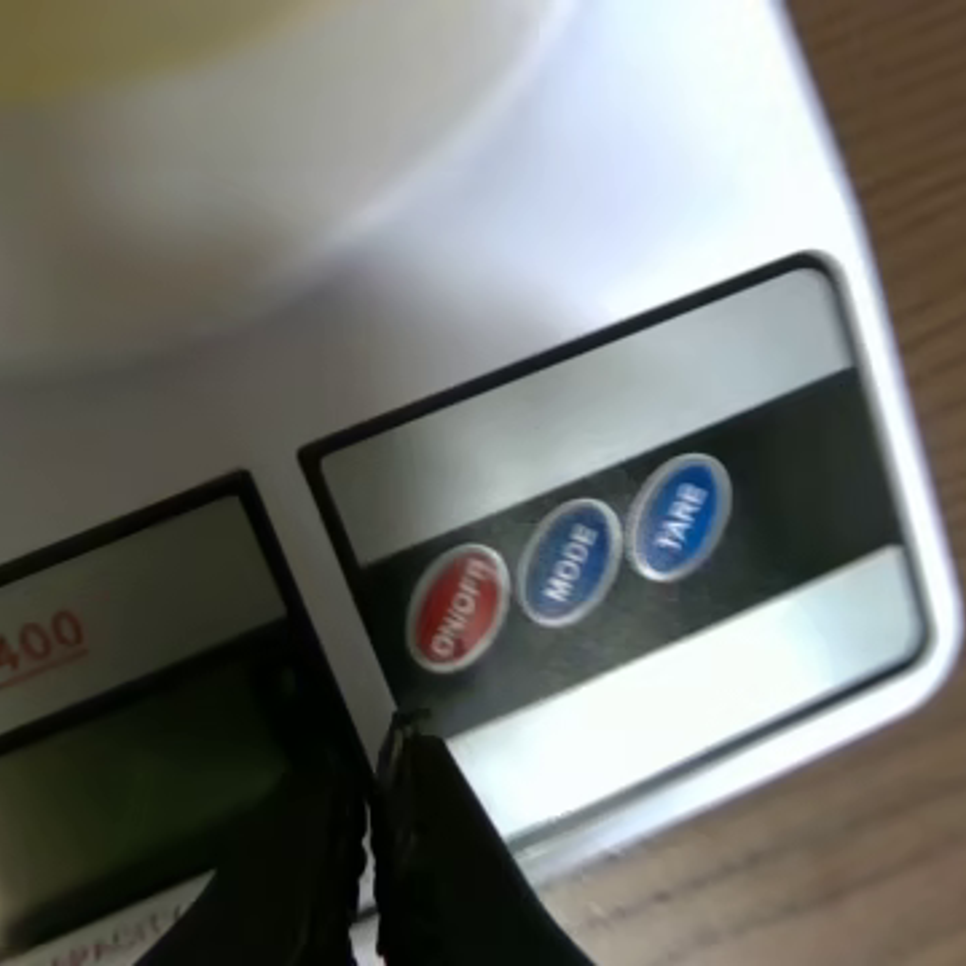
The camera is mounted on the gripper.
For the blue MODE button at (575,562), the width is 10 mm.
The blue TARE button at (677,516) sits 103 mm from the camera.
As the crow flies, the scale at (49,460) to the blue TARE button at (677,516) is 71 mm.
